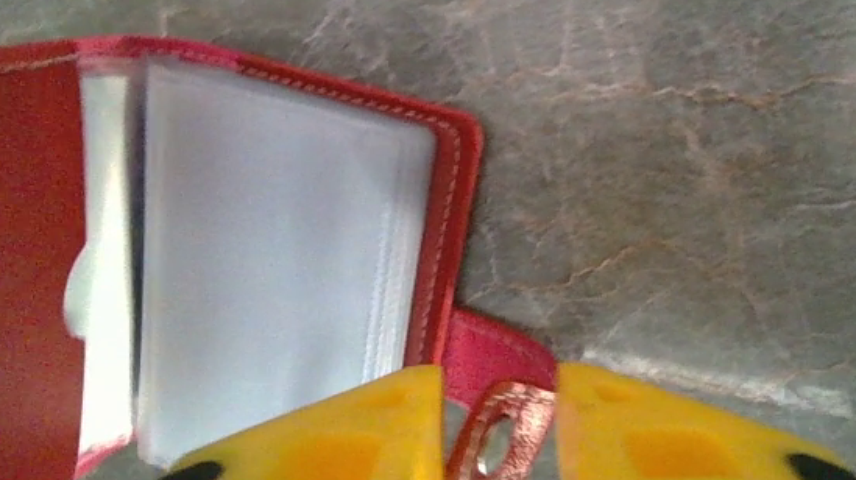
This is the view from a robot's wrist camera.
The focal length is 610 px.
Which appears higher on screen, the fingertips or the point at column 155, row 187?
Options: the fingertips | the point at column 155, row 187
the point at column 155, row 187

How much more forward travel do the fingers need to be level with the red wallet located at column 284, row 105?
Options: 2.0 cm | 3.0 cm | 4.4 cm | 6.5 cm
4.4 cm

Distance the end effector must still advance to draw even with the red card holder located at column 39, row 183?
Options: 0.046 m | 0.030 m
0.030 m

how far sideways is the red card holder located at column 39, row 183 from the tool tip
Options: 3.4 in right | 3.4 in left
3.4 in left

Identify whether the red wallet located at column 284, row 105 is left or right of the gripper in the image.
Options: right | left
left

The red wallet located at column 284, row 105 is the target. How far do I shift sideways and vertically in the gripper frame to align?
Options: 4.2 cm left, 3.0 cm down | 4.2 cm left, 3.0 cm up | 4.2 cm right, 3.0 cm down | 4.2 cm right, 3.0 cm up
4.2 cm left, 3.0 cm up

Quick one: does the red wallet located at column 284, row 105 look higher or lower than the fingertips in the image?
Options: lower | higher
higher

